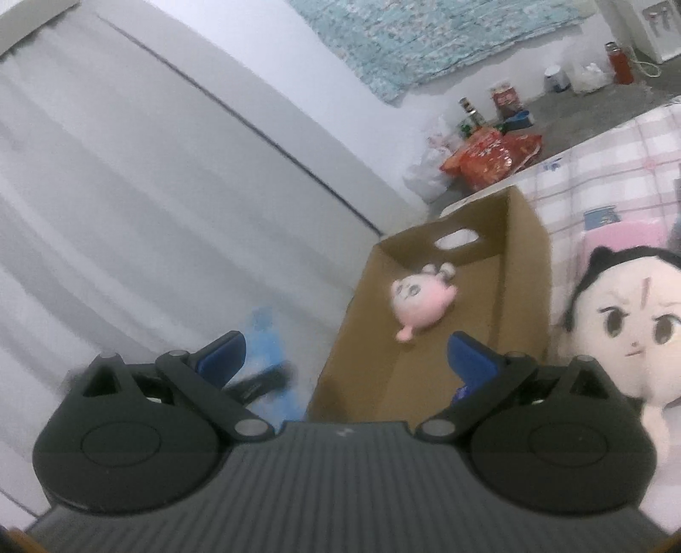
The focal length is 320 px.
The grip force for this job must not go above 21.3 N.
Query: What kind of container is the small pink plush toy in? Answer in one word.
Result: Box
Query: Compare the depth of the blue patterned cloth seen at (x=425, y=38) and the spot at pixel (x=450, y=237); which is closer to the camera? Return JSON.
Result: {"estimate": "spot at pixel (x=450, y=237)"}
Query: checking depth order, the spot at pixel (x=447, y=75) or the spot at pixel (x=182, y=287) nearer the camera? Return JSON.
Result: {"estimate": "spot at pixel (x=182, y=287)"}
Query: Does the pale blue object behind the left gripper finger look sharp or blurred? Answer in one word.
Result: Blurred
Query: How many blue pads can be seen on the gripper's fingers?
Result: Two blue pads
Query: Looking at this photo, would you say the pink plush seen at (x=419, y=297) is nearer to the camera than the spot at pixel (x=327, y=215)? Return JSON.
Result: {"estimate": true}
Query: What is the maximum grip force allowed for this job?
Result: 21.3 N
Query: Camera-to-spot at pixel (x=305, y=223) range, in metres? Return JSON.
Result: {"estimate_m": 1.47}
